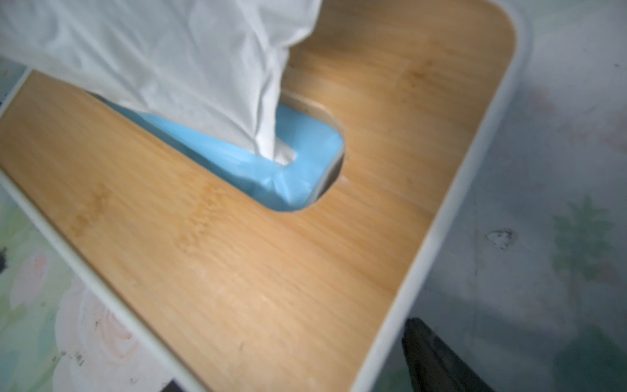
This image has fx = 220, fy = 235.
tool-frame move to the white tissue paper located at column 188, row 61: 3 cm left, 9 cm up, 0 cm forward.
